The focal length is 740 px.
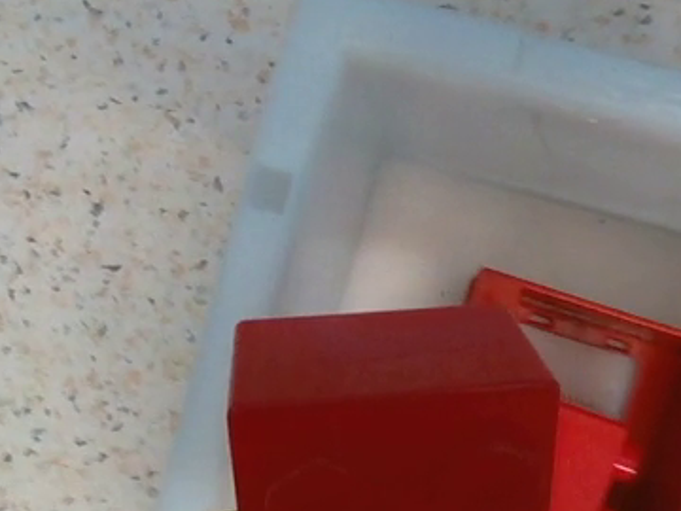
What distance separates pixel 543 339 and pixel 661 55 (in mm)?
81

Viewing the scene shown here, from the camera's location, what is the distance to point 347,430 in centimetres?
6.9

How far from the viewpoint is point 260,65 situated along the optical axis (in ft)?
0.663

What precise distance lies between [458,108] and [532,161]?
0.029 meters

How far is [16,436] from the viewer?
0.661ft

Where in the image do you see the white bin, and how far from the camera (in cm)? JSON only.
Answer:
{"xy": [277, 199], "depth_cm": 11.9}

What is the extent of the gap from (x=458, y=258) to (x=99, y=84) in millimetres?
109

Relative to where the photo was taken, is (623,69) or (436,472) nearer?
(436,472)

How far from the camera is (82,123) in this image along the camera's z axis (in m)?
0.207

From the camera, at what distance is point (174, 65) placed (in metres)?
0.205

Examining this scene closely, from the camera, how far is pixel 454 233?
0.626 ft

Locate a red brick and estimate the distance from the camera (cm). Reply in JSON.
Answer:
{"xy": [390, 445], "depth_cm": 6.9}

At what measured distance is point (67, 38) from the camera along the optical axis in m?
0.209

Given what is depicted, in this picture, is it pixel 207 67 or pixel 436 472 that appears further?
pixel 207 67

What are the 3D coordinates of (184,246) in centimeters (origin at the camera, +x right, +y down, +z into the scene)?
(-4.1, -0.2, 20.0)

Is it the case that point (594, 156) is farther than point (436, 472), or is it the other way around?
point (594, 156)

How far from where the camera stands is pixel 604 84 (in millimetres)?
113

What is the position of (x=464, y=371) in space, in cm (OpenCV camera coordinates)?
(1.2, 1.1, 7.1)

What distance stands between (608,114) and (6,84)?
16.7 centimetres
